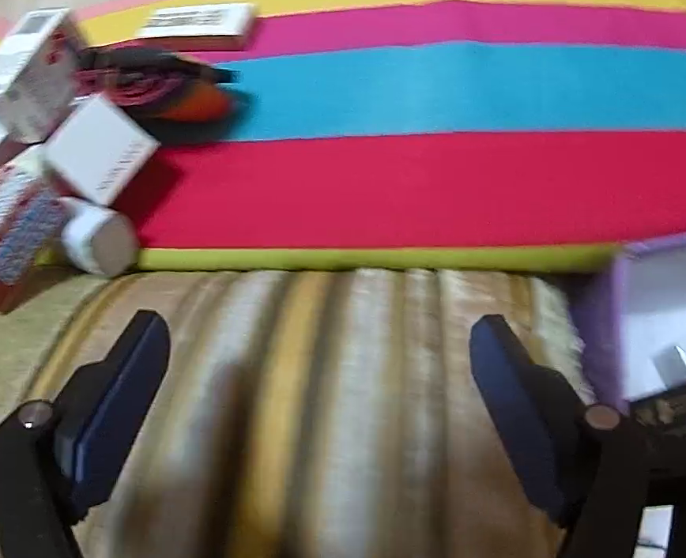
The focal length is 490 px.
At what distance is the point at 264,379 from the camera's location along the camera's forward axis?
0.149 m

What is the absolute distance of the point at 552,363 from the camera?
0.170 metres

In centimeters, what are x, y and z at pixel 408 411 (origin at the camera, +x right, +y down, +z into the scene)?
(1.9, 4.0, 14.0)

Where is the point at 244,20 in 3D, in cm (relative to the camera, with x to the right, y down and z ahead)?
(-6.0, -15.7, 26.3)

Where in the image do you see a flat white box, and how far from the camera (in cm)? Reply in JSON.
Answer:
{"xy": [200, 20], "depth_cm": 26.9}

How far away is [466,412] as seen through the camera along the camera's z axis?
5.50 inches

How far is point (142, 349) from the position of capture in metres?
0.100

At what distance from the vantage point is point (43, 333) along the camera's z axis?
0.548 feet

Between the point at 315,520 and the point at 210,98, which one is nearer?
the point at 315,520

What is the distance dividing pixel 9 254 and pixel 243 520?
14.2 centimetres

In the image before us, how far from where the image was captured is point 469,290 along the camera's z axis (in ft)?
0.605

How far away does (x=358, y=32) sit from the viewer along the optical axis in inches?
10.37

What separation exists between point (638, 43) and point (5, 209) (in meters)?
0.344

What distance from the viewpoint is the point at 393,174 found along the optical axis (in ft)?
0.721

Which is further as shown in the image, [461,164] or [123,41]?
[123,41]

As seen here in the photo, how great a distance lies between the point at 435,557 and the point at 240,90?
0.808 ft

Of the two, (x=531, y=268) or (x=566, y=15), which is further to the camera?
(x=566, y=15)

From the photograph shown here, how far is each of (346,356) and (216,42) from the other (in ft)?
0.718
